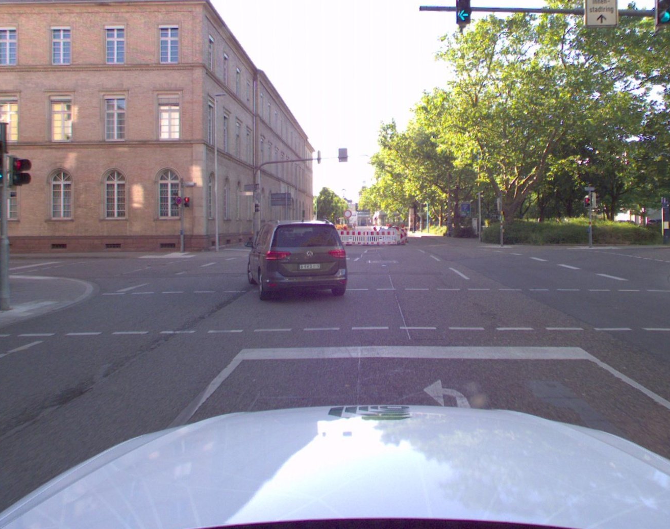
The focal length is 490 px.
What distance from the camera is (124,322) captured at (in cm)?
840

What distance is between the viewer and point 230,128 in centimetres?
3235

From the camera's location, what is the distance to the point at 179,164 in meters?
27.1

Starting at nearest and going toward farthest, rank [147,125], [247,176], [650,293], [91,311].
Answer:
[91,311] < [650,293] < [147,125] < [247,176]

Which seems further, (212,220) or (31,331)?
(212,220)

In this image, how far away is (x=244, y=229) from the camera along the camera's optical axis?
36567 mm

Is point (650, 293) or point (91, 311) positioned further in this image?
point (650, 293)

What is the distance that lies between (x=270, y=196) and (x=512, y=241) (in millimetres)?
22229

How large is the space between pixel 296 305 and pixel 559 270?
934 cm

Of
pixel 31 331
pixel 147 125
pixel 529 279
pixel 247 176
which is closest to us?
pixel 31 331

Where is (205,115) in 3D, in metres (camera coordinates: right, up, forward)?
(-7.12, 8.23, 27.24)

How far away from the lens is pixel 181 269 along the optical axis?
691 inches

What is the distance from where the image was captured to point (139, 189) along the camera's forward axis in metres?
27.3

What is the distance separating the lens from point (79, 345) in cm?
691

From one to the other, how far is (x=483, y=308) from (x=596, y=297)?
2.93 m

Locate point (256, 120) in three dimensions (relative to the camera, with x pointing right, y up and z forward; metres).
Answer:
(-6.22, 11.40, 38.95)

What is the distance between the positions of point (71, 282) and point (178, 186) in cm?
1866

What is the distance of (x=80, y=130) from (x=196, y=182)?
6.99 m

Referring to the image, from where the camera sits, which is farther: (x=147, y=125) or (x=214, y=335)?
(x=147, y=125)

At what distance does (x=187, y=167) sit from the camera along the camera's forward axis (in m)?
27.1

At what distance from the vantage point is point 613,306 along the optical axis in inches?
343

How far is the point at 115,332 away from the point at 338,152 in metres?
24.0

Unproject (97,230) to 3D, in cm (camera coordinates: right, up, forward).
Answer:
(-1289, 191, 2774)
